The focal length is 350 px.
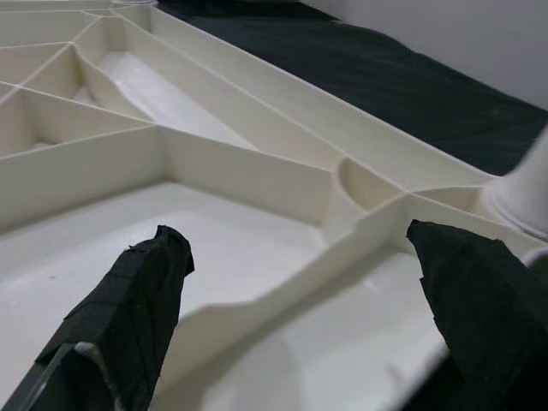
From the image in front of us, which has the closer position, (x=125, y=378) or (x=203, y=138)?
(x=125, y=378)

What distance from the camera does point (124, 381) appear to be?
0.064 m

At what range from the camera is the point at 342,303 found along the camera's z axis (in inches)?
6.51

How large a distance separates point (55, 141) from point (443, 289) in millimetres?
255

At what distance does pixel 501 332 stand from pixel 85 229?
0.189 metres

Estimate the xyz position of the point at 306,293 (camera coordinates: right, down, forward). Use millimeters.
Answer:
(13, 41, 166)

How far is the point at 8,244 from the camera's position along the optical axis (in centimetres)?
17.3

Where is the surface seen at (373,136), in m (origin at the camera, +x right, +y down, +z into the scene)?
(0.065, -0.048, 0.243)

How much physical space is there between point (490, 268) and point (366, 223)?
0.105 meters

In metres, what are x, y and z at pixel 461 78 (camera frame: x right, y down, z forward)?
(0.263, -0.185, 0.507)

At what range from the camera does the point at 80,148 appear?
190 millimetres

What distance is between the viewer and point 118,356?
6.2 cm

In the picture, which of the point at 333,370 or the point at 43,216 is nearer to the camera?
the point at 333,370

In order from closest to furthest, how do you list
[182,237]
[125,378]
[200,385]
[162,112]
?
1. [125,378]
2. [182,237]
3. [200,385]
4. [162,112]

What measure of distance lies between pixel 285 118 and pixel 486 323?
198 millimetres

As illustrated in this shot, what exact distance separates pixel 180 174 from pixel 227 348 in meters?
0.123

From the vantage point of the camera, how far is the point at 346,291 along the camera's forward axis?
17.1 cm

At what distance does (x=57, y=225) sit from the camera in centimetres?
18.7

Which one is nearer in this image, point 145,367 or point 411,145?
point 145,367

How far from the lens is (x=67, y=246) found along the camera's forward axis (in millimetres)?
177

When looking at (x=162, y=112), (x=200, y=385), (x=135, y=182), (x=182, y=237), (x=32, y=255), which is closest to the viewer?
(x=182, y=237)

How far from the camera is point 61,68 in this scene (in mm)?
292

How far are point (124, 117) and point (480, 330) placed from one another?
0.712 feet
